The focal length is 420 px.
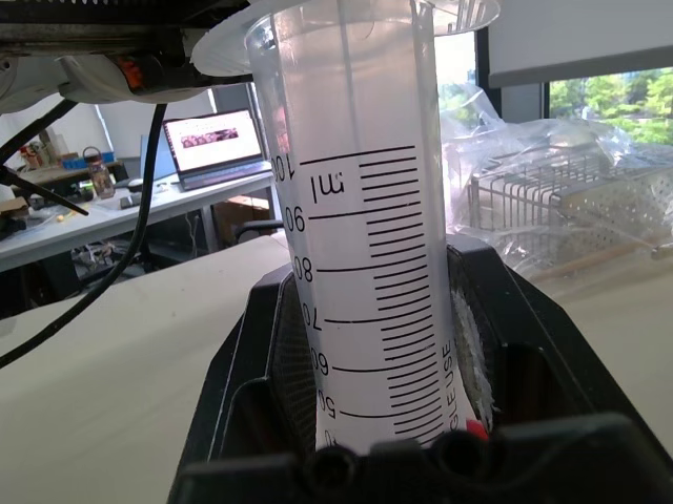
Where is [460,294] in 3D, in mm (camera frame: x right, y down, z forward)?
(25, 8, 79)

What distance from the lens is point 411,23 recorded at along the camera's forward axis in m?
0.071

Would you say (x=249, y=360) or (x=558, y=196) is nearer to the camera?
(x=249, y=360)

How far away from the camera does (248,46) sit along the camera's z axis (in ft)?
0.257

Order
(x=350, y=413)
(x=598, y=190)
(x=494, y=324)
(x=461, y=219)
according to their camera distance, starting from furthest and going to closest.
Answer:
(x=461, y=219), (x=598, y=190), (x=350, y=413), (x=494, y=324)

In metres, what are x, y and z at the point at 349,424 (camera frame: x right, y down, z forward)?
(0.004, 0.036, 0.087)

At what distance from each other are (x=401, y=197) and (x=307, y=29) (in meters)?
0.033

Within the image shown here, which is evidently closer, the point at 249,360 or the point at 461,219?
the point at 249,360

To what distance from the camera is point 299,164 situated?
0.247 ft

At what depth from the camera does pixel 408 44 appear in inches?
2.81

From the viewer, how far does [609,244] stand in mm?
280

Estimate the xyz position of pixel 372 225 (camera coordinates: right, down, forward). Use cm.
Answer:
(0.7, -0.5, 7.4)

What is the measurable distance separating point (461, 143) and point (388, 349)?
15.69 inches

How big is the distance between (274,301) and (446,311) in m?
0.034

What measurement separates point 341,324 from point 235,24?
0.197ft

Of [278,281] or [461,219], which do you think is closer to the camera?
[278,281]

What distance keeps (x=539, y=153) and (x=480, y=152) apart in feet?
0.194

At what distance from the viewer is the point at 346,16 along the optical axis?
6.9 cm

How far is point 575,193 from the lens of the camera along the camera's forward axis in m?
0.294

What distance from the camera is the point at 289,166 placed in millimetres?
77

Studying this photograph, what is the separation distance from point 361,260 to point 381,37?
3.9 centimetres

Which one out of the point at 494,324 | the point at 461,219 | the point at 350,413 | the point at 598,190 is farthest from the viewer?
the point at 461,219

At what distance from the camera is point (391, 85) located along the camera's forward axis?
71 millimetres
